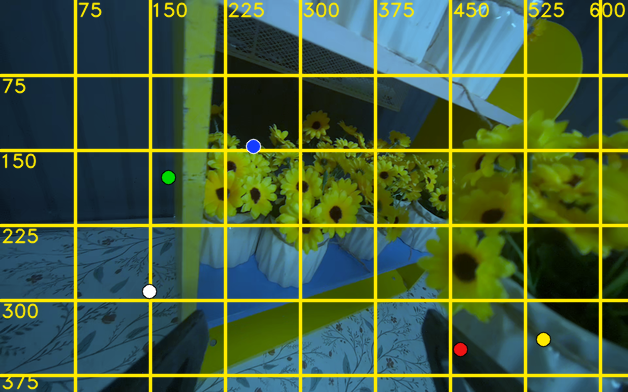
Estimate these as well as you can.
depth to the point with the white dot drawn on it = 363 millimetres
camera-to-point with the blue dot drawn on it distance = 272 millimetres
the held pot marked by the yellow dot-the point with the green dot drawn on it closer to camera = The held pot marked by the yellow dot
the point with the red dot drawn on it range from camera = 71 millimetres
